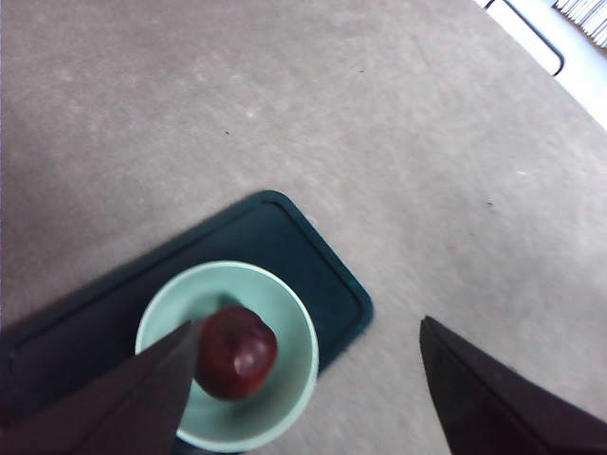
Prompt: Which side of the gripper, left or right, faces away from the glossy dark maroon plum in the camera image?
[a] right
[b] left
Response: a

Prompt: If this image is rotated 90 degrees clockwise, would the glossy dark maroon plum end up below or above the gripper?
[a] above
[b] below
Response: a

